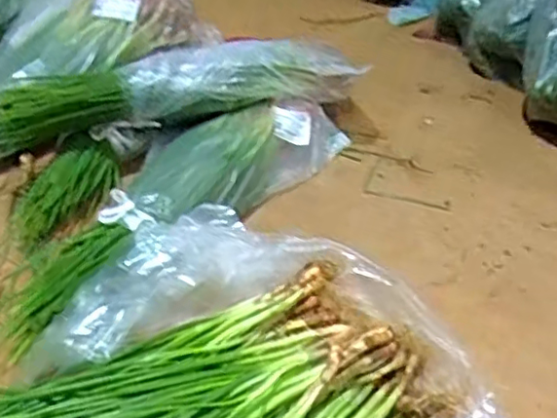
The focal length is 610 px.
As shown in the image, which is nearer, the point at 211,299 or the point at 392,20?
the point at 211,299

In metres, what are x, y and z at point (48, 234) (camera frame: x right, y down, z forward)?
(-0.302, 0.033, 0.796)

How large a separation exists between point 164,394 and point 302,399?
0.127 meters

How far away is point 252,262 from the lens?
68.1 cm

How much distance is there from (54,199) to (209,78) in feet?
0.964

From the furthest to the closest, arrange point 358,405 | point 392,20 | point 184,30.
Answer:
point 392,20 → point 184,30 → point 358,405

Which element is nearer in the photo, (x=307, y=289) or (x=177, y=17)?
(x=307, y=289)

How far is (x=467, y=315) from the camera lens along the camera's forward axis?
2.498 feet

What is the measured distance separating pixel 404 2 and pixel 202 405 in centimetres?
116.8

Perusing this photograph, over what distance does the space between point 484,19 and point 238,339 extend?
931 millimetres

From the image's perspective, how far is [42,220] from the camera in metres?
0.786

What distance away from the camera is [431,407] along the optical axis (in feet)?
2.094

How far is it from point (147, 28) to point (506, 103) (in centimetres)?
66.9

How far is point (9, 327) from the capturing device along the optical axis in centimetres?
65.0

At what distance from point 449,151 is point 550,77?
0.203 meters

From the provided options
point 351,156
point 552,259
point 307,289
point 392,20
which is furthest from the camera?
point 392,20

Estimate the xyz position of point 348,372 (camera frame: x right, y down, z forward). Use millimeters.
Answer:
(68, 161, 609)

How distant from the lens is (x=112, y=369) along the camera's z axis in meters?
0.575

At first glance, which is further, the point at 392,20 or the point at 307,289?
the point at 392,20

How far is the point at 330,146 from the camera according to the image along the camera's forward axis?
991mm

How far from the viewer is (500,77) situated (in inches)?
48.02

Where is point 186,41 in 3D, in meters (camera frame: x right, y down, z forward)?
(-0.171, -0.312, 1.128)

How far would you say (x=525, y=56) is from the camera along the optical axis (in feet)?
3.667
